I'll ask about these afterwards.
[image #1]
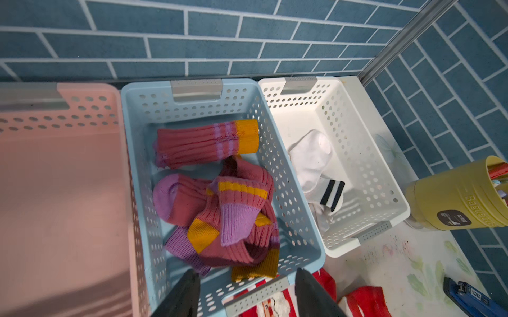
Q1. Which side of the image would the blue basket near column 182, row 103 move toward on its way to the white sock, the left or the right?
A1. Right

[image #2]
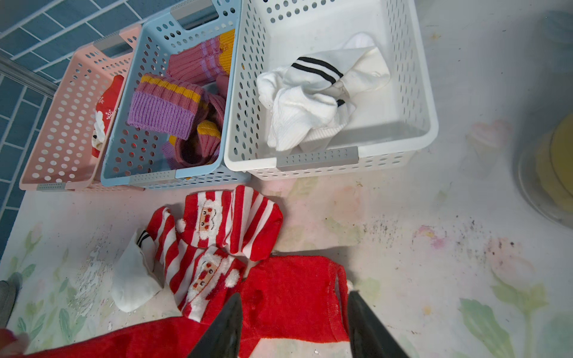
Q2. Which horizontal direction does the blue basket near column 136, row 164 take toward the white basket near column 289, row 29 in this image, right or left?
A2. Right

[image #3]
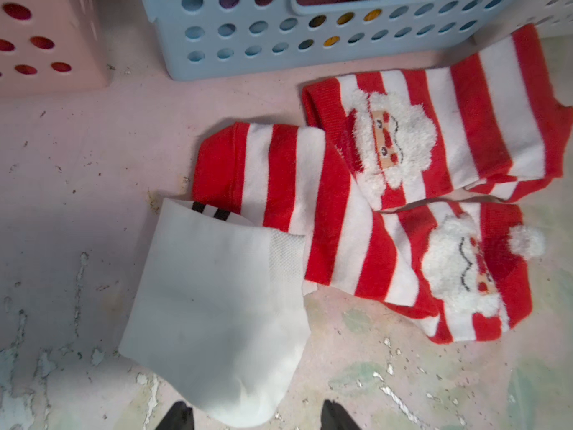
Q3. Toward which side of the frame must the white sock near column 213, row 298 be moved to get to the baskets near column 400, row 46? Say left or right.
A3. Right

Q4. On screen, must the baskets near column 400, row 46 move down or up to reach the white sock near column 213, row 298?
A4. Down

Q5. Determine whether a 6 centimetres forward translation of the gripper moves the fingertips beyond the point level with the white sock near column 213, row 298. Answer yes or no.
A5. Yes

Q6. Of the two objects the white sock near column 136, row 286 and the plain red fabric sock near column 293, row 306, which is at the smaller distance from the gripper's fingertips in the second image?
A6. The plain red fabric sock

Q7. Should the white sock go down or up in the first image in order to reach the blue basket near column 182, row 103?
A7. Up

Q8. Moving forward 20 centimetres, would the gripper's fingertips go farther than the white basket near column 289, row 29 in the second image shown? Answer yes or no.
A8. No

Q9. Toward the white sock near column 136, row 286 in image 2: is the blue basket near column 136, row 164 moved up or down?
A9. Down

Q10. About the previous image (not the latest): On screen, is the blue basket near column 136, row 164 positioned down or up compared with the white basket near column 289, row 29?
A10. Down

